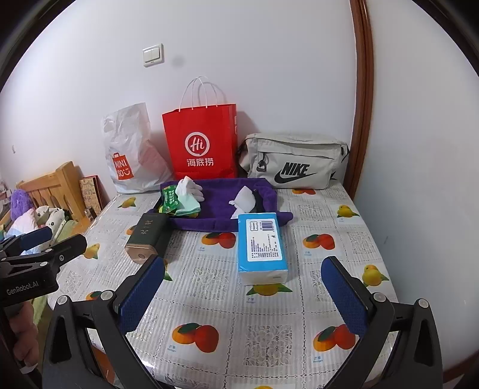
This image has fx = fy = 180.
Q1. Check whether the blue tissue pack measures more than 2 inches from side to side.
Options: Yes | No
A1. Yes

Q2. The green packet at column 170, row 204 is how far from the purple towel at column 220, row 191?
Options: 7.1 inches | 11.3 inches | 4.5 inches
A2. 7.1 inches

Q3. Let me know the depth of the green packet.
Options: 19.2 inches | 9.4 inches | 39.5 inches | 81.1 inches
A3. 19.2 inches

